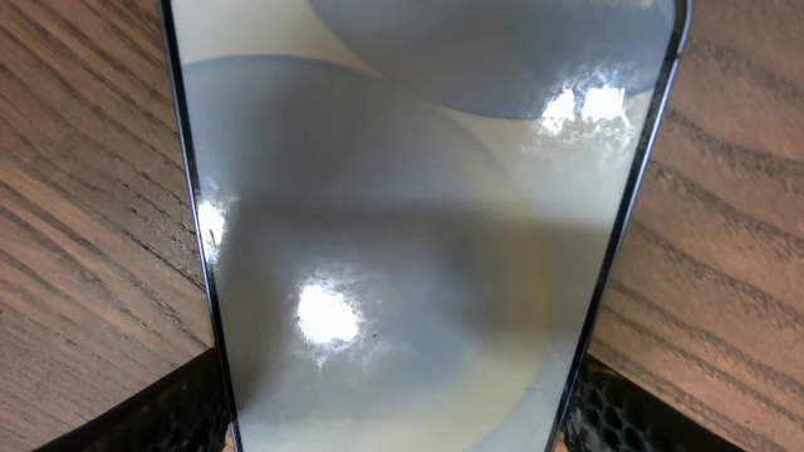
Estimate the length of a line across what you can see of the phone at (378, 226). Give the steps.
True size: about 8.5 cm
Opposite edges: (196, 226), (624, 226)
Size in the image = 624 - 196 = 428 px
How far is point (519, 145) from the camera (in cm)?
7.3
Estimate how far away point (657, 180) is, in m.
0.078
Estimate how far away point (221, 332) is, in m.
0.091
